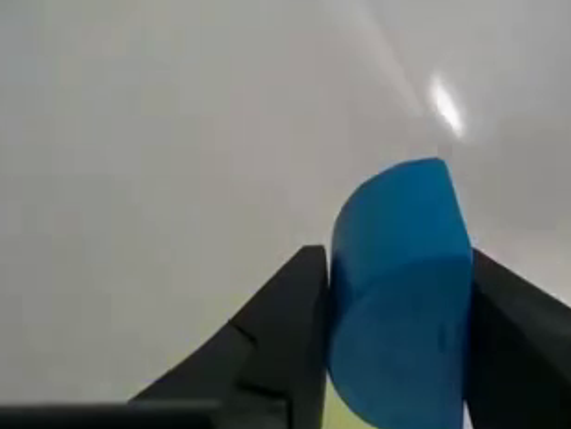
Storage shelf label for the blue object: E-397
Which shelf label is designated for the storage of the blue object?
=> The designated shelf label is E-397.
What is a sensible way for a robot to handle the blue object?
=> Grip it firmly but gently
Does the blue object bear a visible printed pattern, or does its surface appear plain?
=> The surface of the blue object appears plain, with no visible printed pattern.
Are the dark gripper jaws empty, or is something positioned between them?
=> Something is between them
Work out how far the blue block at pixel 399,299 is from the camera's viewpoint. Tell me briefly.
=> It's roughly 9.0 cm from the lens.
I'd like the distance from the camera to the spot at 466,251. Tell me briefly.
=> The depth is 8.7 cm.
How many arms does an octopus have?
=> An octopus has eight arms.
